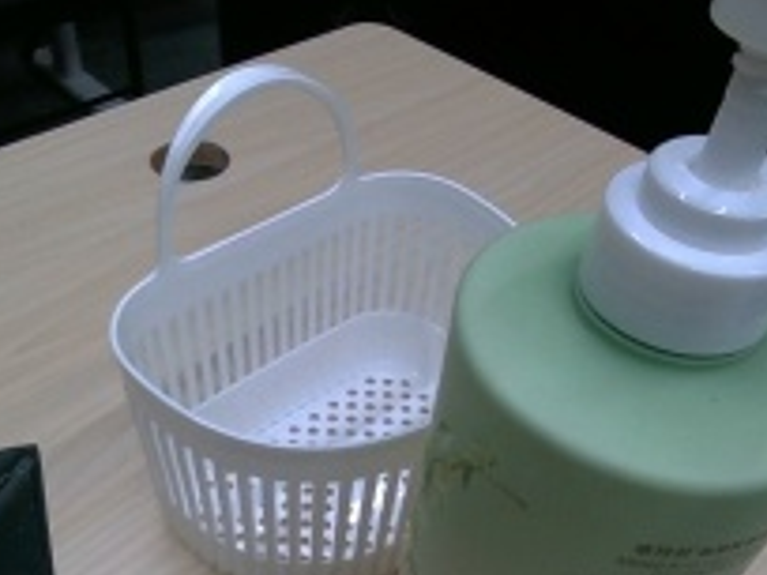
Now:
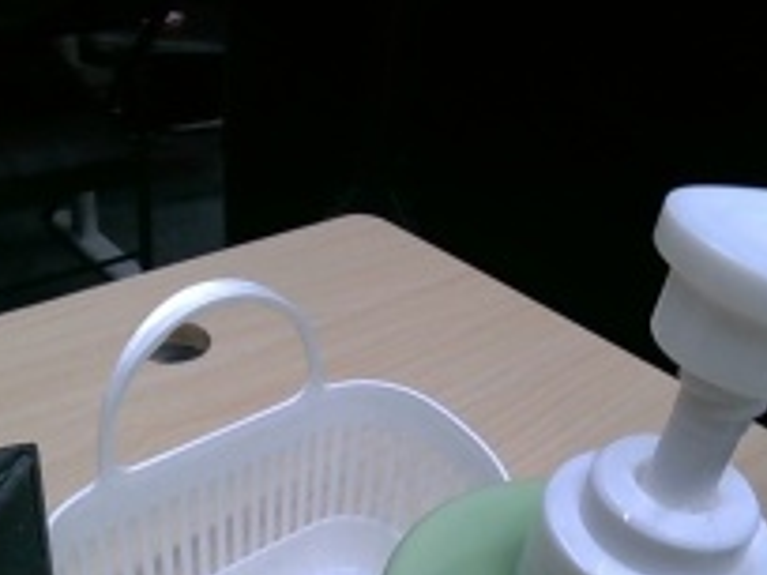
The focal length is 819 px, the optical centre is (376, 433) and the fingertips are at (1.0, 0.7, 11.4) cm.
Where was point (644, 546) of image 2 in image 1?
[697, 223]
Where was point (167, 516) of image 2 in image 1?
[220, 310]
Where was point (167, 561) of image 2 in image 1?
[221, 356]
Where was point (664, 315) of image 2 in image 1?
out of view
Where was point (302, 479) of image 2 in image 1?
[340, 274]
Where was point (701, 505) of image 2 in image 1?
[745, 185]
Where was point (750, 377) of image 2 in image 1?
out of view
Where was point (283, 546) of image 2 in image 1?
[326, 339]
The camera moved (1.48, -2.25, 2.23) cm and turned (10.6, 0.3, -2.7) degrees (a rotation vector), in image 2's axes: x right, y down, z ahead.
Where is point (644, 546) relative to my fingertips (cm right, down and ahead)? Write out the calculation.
Match in image 1: (697, 223)
Lens distortion: small
Corrected for the turn = (697, 223) rotated by (-10.6, -0.3, 2.7) degrees = (689, 394)
Disparity in y = 394 - 546 = -152 px
Pixels from centre = 394 - 433 = -39 px
Depth = (focal length · move down - pixels from centre · move ahead) / disparity = (819 · (-2.25) - (-39) · 2.23) / (-152) = (-1842.75 - (-86.97)) / (-152) = -1755.78 / (-152) = 11.6 cm
Right of the camera = (x - centre x) · depth / focal length = (644 - 376) · 11.6 / 819 = 3.8 cm
Down from the camera = (y - centre y) · depth / focal length = (546 - 433) · 11.6 / 819 = 1.6 cm
From the fingertips = (right, down, depth) - fingertips = (3.8, 1.6, 11.6) - (1.0, 0.7, 11.4) = (2.8, 0.9, 0.2) cm
Between the fingers? maybe
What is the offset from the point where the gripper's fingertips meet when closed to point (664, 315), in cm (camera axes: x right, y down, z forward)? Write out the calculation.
Match in image 1: out of view, so can't triangulate
Depth by eye ≈ 10.1 cm
Right of the camera = (x - centre x) · depth / focal length = (664 - 376) · 10.1 / 819 = 3.6 cm
Down from the camera = (y - centre y) · depth / focal length = (315 - 433) · 10.1 / 819 = -1.5 cm
From the fingertips = (right, down, depth) - fingertips = (3.6, -1.5, 10.1) - (1.0, 0.7, 11.4) = (2.6, -2.2, -1.3) cm
Between the fingers? no
